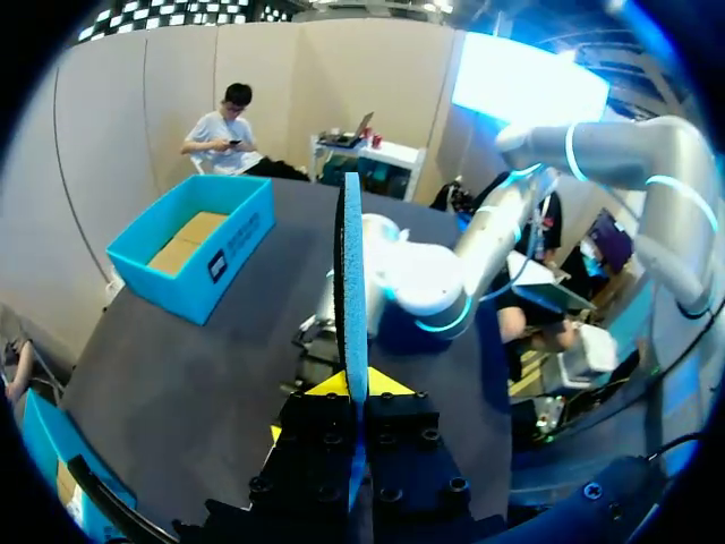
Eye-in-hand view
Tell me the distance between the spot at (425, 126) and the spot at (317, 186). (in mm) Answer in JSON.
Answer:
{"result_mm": 1421}
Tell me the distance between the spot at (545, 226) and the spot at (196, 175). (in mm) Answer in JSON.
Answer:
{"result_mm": 1545}
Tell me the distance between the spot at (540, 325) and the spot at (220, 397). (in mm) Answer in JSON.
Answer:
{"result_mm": 1349}
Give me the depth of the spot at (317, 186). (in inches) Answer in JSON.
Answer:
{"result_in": 33.6}
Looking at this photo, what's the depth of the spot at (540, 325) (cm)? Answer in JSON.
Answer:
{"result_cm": 97.3}
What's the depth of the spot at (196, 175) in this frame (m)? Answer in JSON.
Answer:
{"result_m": 0.561}
